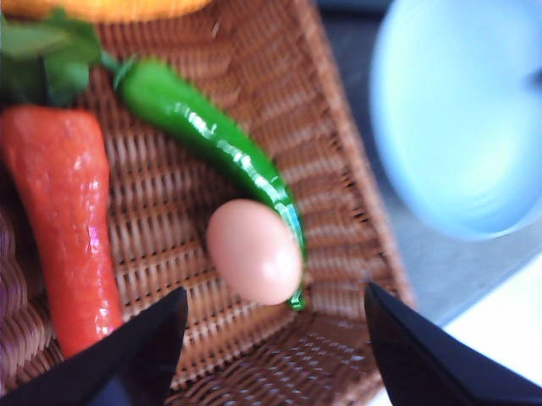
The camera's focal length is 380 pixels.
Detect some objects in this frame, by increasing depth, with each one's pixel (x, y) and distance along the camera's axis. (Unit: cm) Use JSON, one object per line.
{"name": "orange vegetable", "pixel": [57, 161], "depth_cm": 15.5}
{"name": "green chili pepper", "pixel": [150, 89], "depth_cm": 18.6}
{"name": "brown egg", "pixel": [250, 246], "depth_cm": 19.1}
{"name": "brown wicker basket", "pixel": [268, 63], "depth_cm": 23.4}
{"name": "light blue bowl", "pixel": [456, 97], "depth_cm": 33.0}

